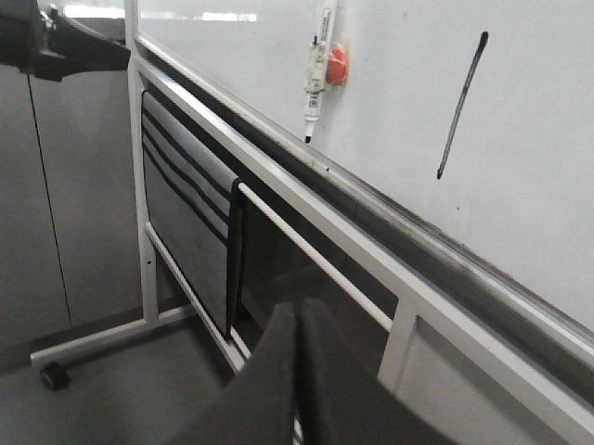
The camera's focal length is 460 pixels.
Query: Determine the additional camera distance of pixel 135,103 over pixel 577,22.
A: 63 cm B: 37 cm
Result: A
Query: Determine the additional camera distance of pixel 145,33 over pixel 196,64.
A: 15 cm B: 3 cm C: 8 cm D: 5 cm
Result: A
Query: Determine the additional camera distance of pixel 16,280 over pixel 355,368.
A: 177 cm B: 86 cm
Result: B
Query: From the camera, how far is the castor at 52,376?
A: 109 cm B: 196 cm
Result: A
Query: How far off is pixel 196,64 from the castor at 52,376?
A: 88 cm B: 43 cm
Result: A
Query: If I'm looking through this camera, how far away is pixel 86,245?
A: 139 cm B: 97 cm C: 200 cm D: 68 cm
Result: B
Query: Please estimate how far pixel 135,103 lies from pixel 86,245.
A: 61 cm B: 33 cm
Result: B
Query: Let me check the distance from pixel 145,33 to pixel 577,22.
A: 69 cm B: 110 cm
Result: A
